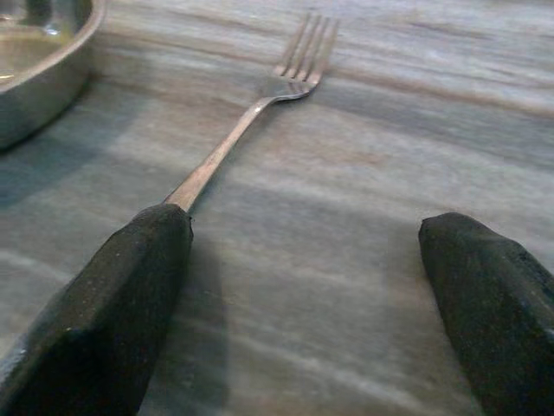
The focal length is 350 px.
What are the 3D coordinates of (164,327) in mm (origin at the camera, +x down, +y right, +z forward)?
(28, -26, 80)

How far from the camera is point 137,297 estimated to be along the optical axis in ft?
0.215

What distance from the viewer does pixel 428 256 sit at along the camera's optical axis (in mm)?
95

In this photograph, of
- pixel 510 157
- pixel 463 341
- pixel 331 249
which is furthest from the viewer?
pixel 510 157

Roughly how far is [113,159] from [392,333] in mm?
110

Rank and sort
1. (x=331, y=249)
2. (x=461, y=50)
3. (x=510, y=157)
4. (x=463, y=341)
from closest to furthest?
1. (x=463, y=341)
2. (x=331, y=249)
3. (x=510, y=157)
4. (x=461, y=50)

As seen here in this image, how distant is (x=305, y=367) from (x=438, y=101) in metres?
0.124

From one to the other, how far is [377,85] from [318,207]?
79 mm

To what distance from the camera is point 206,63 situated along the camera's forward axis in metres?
0.175

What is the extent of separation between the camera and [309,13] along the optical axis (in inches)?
8.44

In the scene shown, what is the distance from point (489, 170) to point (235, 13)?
6.78 inches

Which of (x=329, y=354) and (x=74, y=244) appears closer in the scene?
(x=329, y=354)

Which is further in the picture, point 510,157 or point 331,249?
point 510,157

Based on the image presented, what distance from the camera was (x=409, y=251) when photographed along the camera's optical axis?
0.102m

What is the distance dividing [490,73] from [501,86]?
0.011 metres

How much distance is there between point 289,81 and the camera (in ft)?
0.534

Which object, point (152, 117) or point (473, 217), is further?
point (152, 117)

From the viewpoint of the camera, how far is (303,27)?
0.201m

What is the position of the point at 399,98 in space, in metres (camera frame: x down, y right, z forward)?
(-0.045, 0.053, 0.153)

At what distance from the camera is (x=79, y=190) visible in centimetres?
12.0

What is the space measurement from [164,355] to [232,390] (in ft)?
0.060

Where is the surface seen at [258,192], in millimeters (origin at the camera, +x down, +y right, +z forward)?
(-3, -6, 118)

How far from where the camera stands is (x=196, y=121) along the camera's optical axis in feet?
0.472
